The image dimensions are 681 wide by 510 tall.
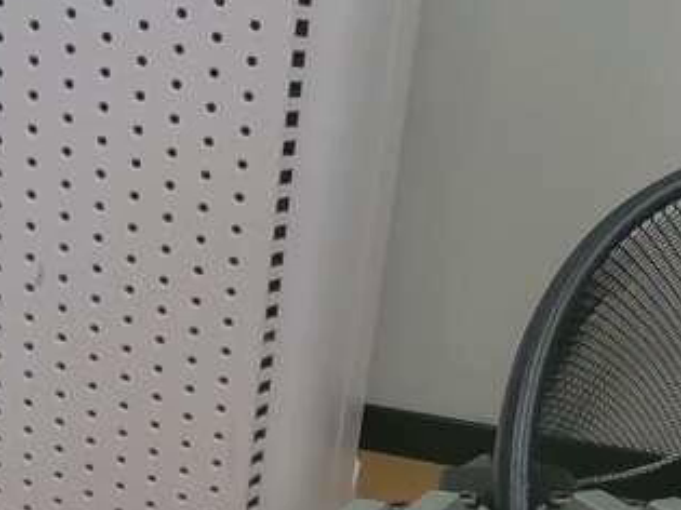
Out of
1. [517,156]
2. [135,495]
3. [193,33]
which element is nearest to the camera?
[193,33]

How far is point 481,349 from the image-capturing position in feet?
3.145

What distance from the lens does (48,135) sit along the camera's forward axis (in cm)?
42.5

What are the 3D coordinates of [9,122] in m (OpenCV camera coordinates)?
(-0.155, -0.062, 0.427)

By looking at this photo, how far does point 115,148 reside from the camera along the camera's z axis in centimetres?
42.1

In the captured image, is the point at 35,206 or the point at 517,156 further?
the point at 517,156

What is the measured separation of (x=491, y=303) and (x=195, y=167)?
0.585 meters

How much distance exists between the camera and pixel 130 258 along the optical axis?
437 millimetres

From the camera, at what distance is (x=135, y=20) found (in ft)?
1.323

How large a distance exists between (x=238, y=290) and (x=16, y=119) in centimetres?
13.1

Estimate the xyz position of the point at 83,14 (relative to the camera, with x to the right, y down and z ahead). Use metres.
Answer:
(-0.115, -0.109, 0.407)

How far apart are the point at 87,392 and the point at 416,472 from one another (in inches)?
23.34

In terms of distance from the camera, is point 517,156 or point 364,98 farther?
point 517,156

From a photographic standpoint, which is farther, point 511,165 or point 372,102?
point 511,165

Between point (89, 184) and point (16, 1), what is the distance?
0.288ft

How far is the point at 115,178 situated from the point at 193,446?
0.144m

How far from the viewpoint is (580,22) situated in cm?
84.8

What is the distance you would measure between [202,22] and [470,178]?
0.553m

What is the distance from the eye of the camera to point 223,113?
1.336 feet

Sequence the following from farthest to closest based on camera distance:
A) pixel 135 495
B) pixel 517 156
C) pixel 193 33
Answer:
pixel 517 156 → pixel 135 495 → pixel 193 33

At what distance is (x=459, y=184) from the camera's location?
0.916 meters

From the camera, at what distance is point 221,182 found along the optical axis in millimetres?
416

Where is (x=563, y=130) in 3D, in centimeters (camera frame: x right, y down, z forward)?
(23.5, -13.2, 87.8)
